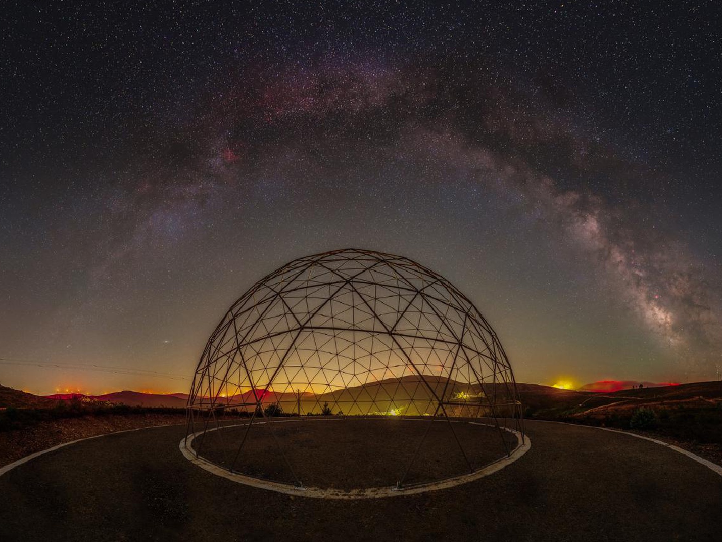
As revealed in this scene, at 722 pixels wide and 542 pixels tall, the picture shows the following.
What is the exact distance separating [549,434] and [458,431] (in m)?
3.48

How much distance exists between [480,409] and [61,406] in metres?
23.4

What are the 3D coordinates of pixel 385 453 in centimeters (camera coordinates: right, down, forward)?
(75, 578, 1331)

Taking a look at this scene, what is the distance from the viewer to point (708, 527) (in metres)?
7.85

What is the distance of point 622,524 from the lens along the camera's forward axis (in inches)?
316

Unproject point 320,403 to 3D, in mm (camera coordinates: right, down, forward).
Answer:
(-2748, 9035, 28525)

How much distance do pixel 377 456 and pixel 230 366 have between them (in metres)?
6.53

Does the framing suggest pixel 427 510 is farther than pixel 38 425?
No

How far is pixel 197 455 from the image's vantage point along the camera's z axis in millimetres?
12703

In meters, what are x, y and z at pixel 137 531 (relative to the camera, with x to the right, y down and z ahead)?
(-4.14, 4.83, 7.76)

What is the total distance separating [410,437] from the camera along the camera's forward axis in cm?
1618

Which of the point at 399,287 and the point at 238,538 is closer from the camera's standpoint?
the point at 238,538

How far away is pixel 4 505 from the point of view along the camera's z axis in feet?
28.3

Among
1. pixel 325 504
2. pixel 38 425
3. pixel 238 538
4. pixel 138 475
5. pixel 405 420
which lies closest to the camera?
pixel 238 538

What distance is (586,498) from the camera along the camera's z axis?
9.30 m

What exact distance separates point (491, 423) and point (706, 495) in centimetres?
1067

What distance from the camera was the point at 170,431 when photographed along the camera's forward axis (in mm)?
17449

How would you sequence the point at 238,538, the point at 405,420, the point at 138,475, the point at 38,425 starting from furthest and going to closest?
the point at 405,420, the point at 38,425, the point at 138,475, the point at 238,538

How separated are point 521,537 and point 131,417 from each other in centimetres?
2002

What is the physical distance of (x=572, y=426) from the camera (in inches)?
746

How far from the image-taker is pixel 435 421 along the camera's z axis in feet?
68.1

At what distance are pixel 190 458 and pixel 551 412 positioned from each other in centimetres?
2727

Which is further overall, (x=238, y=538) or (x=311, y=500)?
(x=311, y=500)
